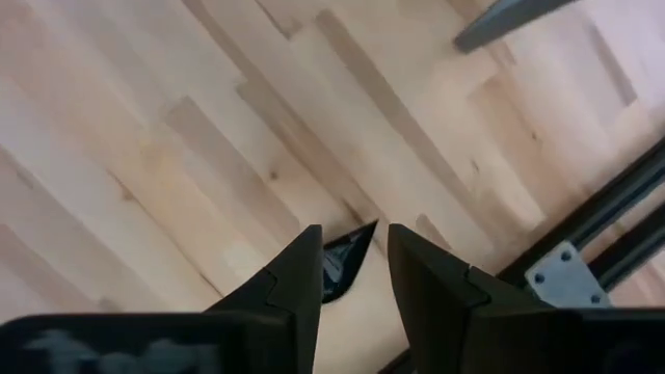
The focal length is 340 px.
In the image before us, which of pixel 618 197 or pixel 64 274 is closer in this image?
pixel 64 274

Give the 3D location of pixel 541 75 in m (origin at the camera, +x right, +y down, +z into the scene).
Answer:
(0.185, -0.097, 0.294)

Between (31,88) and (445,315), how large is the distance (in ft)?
1.070

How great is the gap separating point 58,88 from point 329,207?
0.229m

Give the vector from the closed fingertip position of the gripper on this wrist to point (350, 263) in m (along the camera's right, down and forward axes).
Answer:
(0.007, 0.049, 0.190)

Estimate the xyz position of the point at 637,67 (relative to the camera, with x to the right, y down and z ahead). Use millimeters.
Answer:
(275, -107, 301)

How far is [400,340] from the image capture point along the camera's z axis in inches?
12.61

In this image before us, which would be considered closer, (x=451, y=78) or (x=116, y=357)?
(x=116, y=357)

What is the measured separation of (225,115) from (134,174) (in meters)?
0.088

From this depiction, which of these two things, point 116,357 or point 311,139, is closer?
point 116,357

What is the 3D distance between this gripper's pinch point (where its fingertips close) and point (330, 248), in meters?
0.191

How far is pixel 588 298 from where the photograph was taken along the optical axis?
30.0cm

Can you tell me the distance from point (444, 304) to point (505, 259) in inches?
11.41

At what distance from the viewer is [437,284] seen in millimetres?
70

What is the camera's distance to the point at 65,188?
26.8 centimetres

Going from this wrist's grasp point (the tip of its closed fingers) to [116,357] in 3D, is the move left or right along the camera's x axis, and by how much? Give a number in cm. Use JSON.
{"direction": "left", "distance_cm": 3.4}

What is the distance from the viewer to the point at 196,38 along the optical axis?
26.0 centimetres

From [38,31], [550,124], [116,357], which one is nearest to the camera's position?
[116,357]

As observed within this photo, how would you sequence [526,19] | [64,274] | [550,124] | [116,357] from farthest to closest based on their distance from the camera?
[550,124] → [64,274] → [526,19] → [116,357]

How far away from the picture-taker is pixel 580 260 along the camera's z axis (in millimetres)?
298

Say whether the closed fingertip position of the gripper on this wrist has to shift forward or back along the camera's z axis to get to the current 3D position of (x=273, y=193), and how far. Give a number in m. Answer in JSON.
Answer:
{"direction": "forward", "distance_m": 0.177}

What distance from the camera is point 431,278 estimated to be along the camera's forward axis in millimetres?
73

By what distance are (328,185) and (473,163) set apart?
130mm

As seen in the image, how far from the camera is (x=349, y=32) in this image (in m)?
0.272

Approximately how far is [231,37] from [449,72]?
181 mm

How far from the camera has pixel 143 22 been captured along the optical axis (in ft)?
0.835

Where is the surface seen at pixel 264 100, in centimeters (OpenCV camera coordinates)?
(-5.3, -6.9, 27.3)
